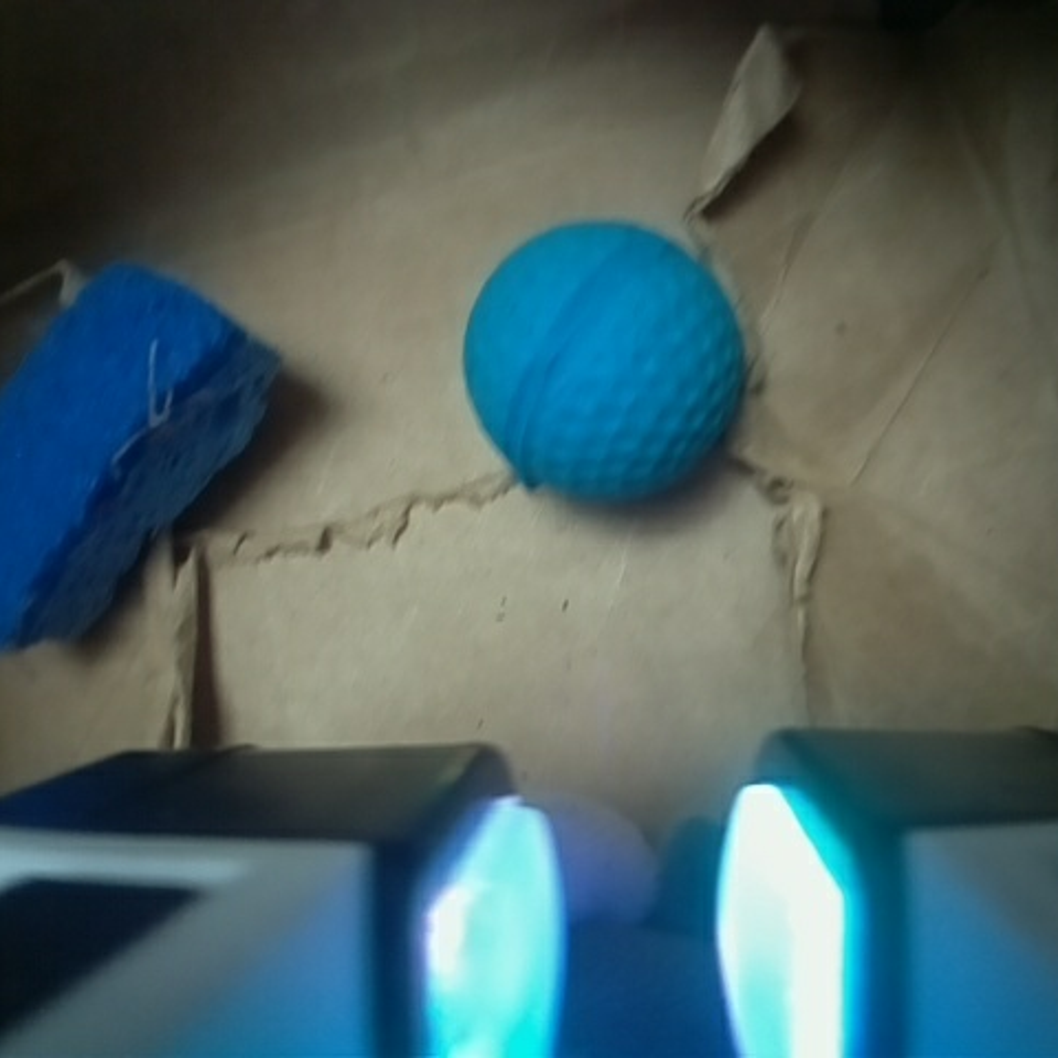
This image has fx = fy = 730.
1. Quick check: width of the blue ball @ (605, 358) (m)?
0.04m
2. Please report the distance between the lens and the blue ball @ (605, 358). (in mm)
90mm
